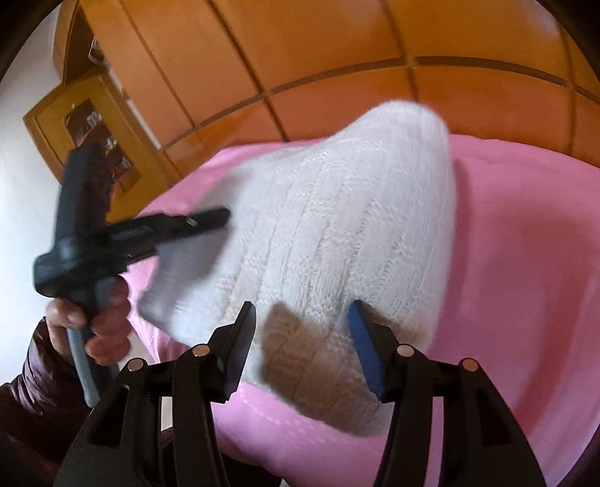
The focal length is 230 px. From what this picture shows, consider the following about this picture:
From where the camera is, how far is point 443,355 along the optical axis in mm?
139

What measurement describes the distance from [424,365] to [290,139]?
0.641 metres

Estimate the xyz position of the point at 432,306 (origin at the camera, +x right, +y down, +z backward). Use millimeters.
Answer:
(81, 34, -123)

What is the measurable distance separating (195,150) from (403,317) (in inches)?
38.20

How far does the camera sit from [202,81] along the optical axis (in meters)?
0.522

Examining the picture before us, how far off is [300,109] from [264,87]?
11.7cm

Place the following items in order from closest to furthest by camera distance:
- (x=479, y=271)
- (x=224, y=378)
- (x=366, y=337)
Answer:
(x=224, y=378) → (x=366, y=337) → (x=479, y=271)

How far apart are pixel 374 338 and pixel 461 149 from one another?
0.393 metres

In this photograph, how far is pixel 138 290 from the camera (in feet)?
1.236

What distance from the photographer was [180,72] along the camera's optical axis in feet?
1.657

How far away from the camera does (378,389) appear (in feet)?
0.221

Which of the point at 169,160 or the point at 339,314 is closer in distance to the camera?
the point at 339,314

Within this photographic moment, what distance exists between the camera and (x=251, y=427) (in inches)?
6.18

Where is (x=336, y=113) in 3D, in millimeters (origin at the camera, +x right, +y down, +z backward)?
(85, -322, -468)

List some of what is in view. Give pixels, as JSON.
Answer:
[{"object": "wooden cabinet", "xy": [86, 124]}, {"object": "pink blanket", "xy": [525, 262]}, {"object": "small cream knitted garment", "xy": [338, 240]}]

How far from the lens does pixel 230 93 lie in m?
0.534

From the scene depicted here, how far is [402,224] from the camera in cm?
13.4

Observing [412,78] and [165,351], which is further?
[412,78]
